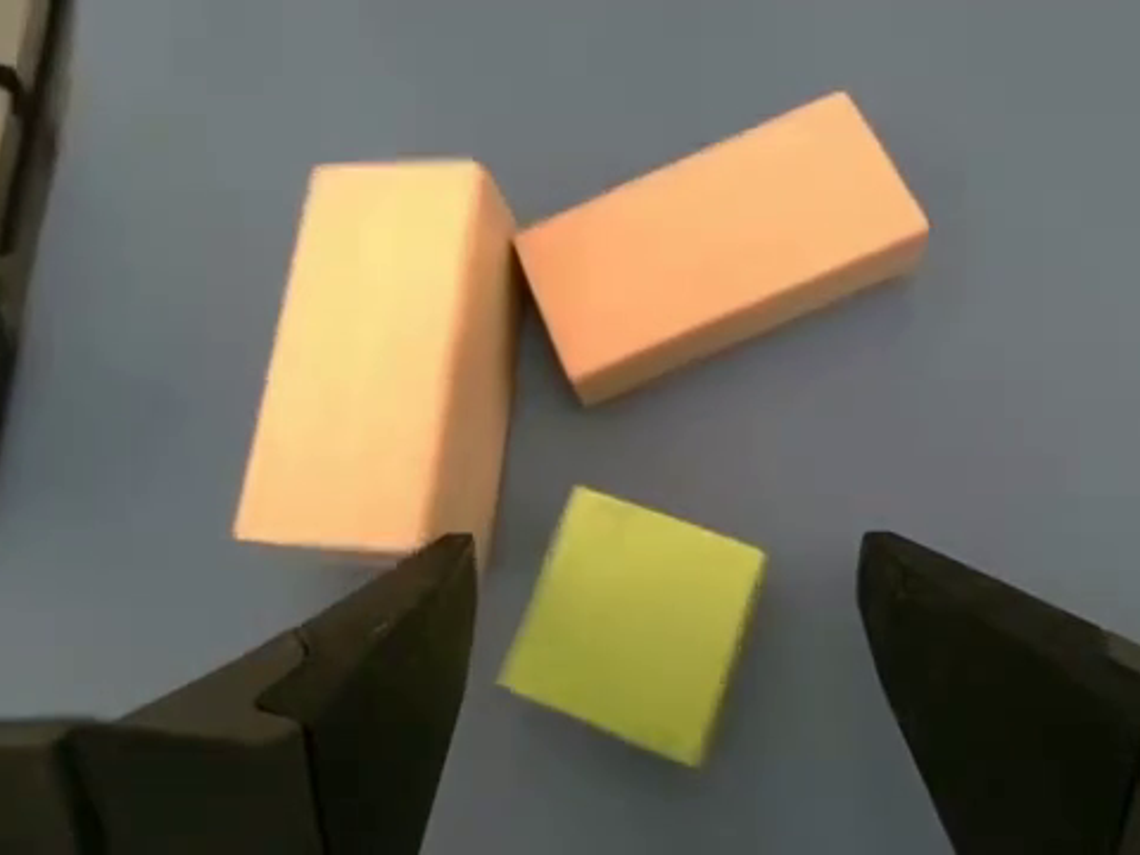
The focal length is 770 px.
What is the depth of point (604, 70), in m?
0.152
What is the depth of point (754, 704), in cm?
11.4
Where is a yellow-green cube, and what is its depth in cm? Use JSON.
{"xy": [635, 623], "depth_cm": 9.6}
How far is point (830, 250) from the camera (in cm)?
11.7
